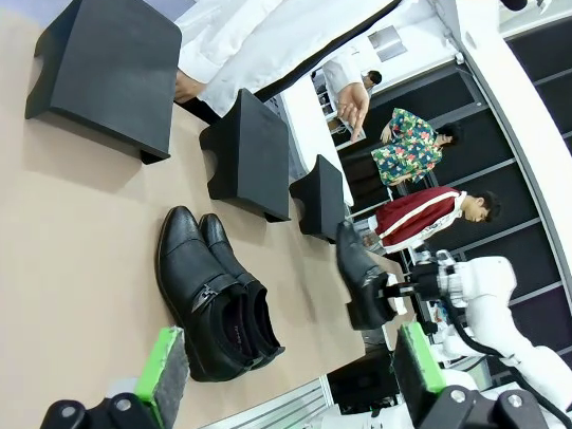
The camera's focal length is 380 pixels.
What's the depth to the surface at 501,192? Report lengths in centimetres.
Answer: 433.5 cm
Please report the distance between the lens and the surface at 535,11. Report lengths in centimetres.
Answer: 396.6 cm
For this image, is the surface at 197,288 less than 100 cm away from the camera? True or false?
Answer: true
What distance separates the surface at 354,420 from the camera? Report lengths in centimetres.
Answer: 98.7 cm
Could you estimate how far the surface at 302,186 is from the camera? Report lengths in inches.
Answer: 45.0 in
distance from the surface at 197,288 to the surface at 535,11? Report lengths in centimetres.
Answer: 576.9 cm
